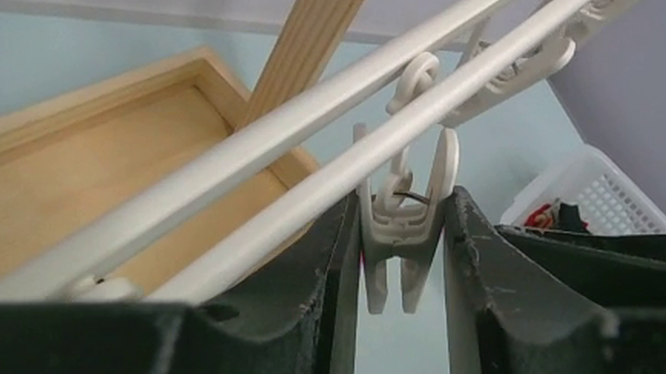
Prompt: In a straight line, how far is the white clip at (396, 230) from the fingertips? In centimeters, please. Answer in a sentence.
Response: I'd put it at 0.8 centimeters.

